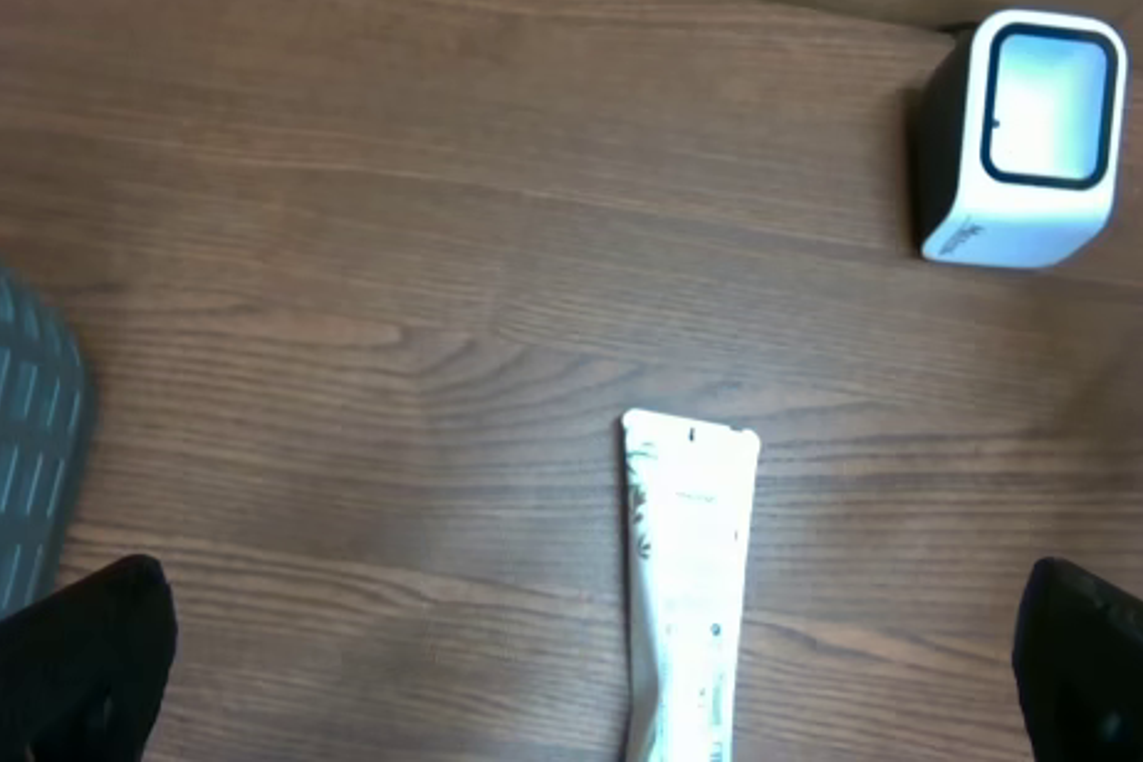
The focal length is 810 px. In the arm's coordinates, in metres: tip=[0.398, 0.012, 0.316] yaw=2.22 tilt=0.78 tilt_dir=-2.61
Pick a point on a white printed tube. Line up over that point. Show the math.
White printed tube: at (691, 456)
Where the gripper would land: (498, 584)
Error right in the image ≈ 0.096 m
Error up in the image ≈ 0.065 m
Image right, in the arm's axes = (cos(yaw), sin(yaw)) = (cos(2.22), sin(2.22)) = (-0.605, 0.797)
Image up, in the arm's axes = (-sin(yaw), cos(yaw)) = (-0.797, -0.605)
Move = error right * image right + error up * image up = 0.096 * (-0.605, 0.797) + 0.065 * (-0.797, -0.605) = (-0.110, 0.037) m
New position = tip + move = (0.398, 0.012) + (-0.110, 0.037) = (0.288, 0.049) m
Length of the move = sqrt((-0.110)^2 + 0.037^2) = 0.116 m
Lined up before the move (within 0.02 m)? 0.116 >= 0.02, so no
